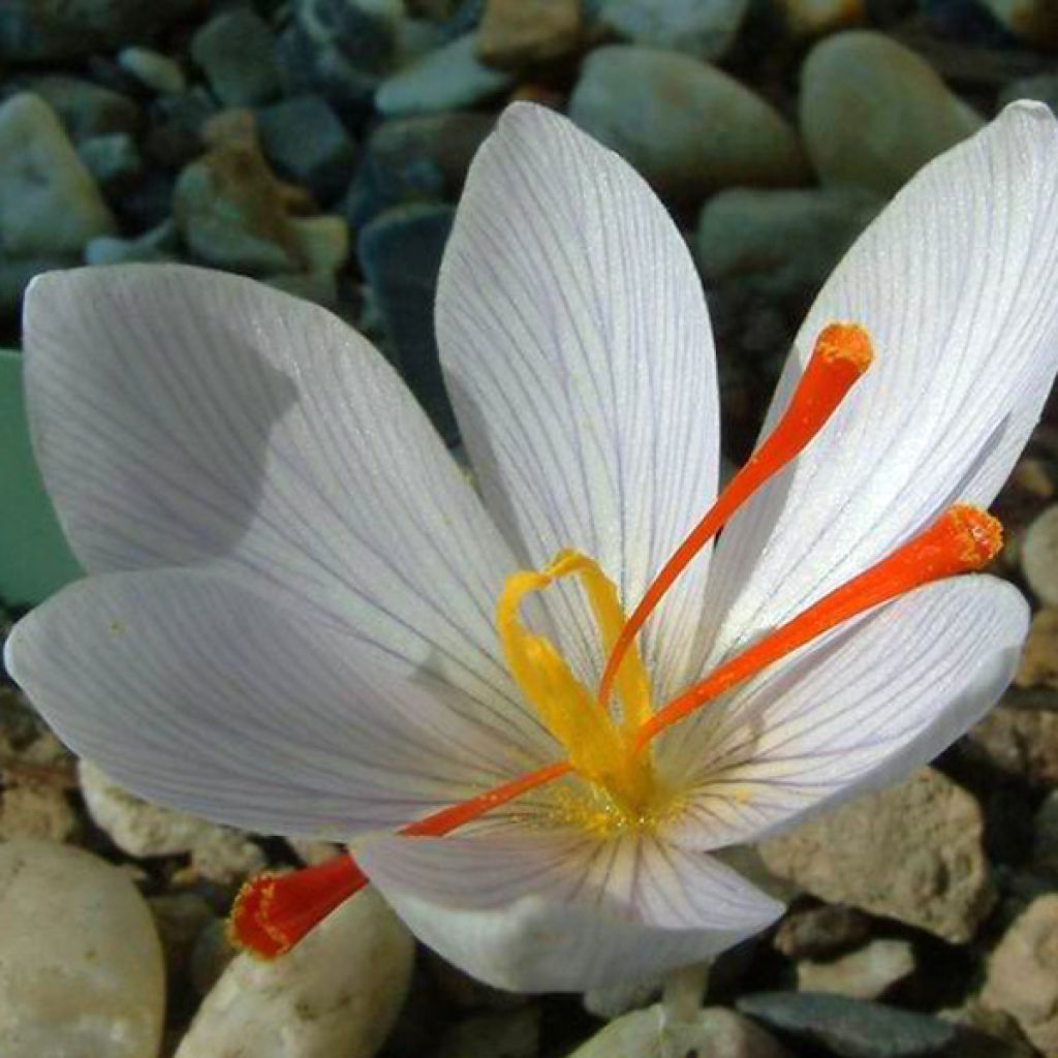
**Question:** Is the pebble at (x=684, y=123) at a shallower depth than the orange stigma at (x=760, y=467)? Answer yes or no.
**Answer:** No.

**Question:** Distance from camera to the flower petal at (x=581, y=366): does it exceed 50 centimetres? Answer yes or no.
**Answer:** No.

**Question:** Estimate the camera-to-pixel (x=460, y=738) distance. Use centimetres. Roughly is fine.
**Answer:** 21 centimetres.

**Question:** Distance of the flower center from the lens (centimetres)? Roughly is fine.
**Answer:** 21 centimetres.

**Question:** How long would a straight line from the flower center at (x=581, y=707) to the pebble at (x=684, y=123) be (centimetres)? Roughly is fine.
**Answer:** 10 centimetres.

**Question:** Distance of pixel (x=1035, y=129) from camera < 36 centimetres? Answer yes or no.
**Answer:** Yes.

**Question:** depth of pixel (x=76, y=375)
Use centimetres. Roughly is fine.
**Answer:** 21 centimetres.

